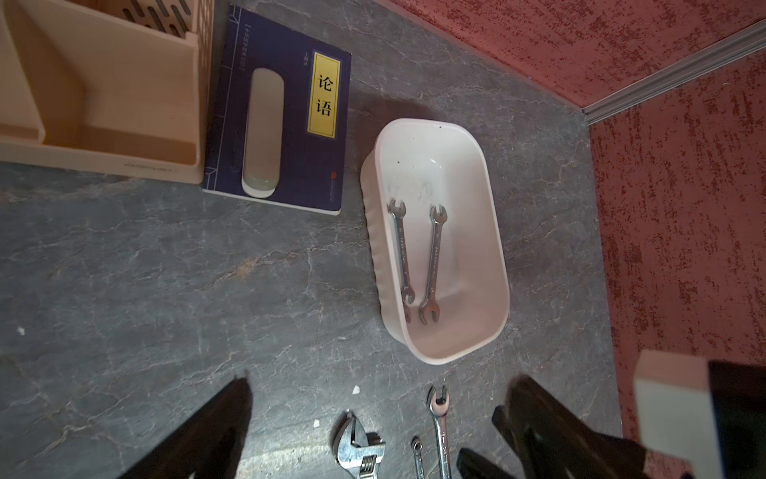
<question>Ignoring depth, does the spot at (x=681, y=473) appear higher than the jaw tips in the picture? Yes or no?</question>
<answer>No.</answer>
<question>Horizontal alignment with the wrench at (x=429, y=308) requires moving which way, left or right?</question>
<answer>With respect to the fingers, the wrench at (x=429, y=308) is located on the right.</answer>
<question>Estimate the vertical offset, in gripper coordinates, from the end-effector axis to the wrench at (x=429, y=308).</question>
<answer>The TCP, moving up or down in the gripper frame to center on the wrench at (x=429, y=308), needs to go 0.144 metres down.</answer>
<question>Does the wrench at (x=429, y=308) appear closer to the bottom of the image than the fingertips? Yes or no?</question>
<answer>No.</answer>
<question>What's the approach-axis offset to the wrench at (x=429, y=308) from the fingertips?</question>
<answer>Measured along the approach axis, the fingertips are short of the wrench at (x=429, y=308) by 0.208 metres.</answer>
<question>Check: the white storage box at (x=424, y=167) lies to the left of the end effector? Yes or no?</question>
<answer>No.</answer>
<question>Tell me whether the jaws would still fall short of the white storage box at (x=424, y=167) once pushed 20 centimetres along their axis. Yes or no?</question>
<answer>Yes.</answer>
